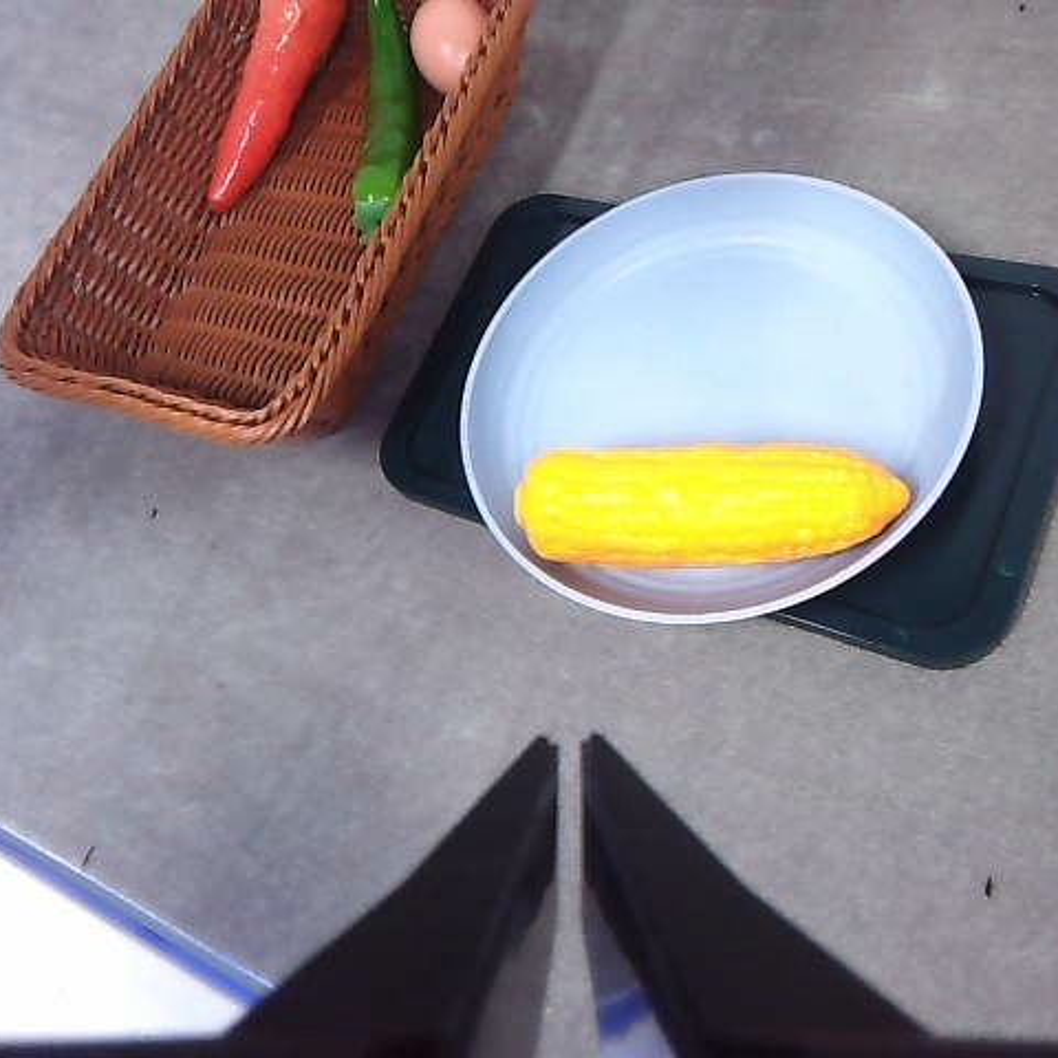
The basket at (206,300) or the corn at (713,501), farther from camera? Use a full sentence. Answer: Looking at the basket at (206,300) and the corn at (713,501), the one further back is the basket.
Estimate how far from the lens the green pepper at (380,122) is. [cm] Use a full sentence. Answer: The green pepper at (380,122) has a depth from the camera of 48.2cm.
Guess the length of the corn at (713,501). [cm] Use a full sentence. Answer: Measured end to end, the corn at (713,501) is approximately 13.6cm.
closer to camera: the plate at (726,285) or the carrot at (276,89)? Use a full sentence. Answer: Between the carrot at (276,89) and the plate at (726,285), the nearer to the camera turns out to be the plate.
